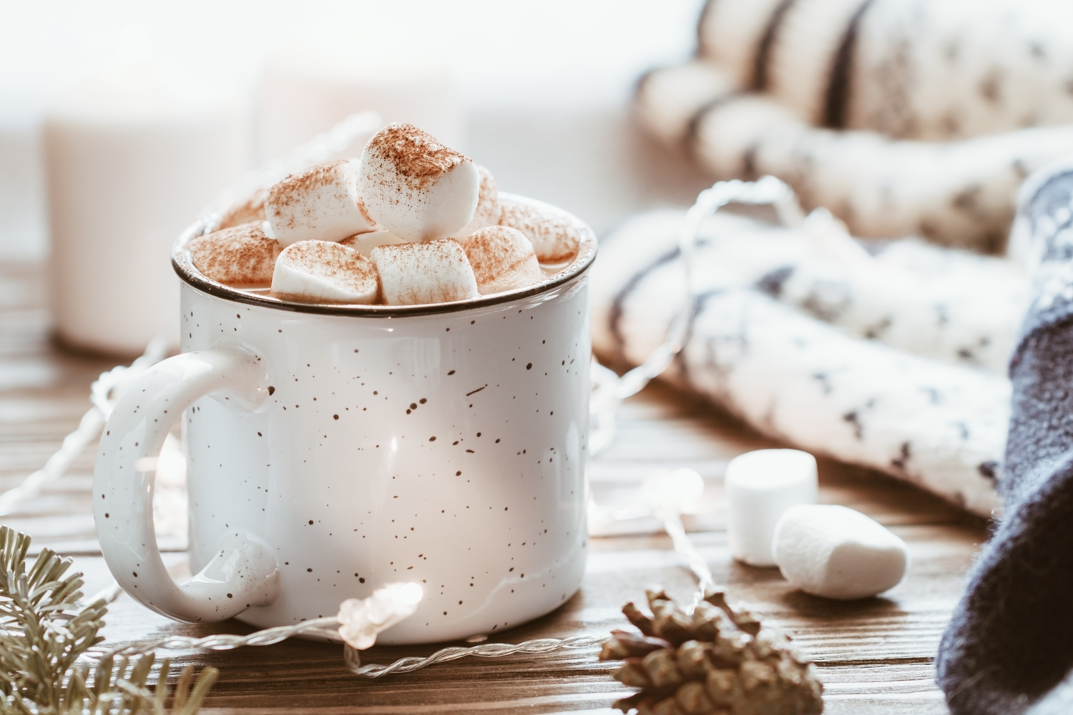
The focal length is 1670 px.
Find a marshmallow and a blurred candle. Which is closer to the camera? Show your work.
Marshmallow: at (837, 552), depth ~ 36.3 cm
Blurred candle: at (130, 195), depth ~ 51.4 cm
Depths: 36.3 < 51.4
Closer: marshmallow
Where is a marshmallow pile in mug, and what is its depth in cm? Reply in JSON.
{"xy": [386, 231], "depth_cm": 35.4}
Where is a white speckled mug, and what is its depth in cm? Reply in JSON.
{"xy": [364, 454], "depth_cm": 33.8}
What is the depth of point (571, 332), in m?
0.35
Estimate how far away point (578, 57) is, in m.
0.69
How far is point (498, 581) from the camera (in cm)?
35.2
